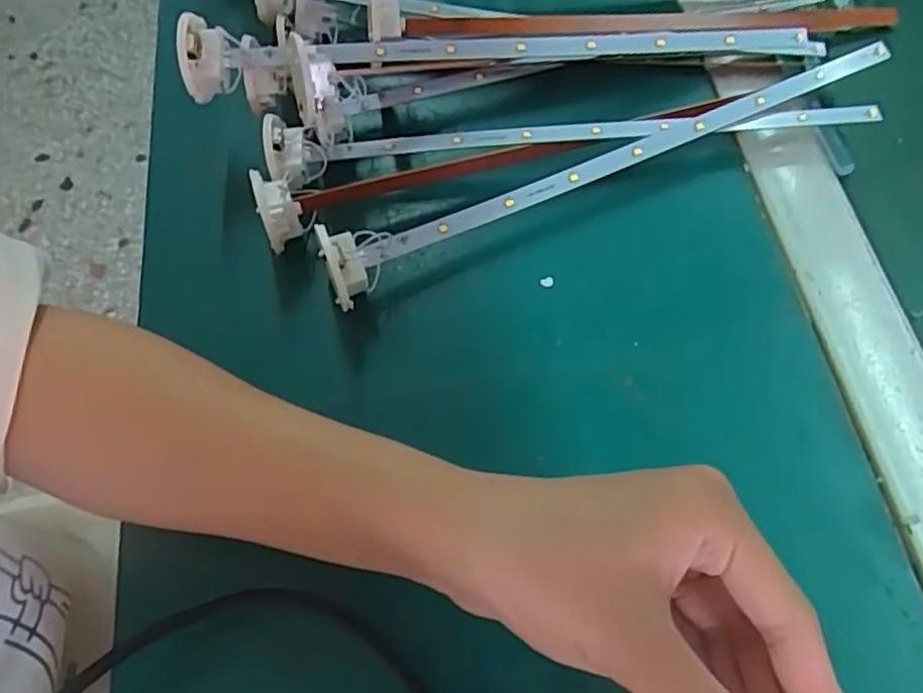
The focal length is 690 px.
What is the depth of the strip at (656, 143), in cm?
32.3
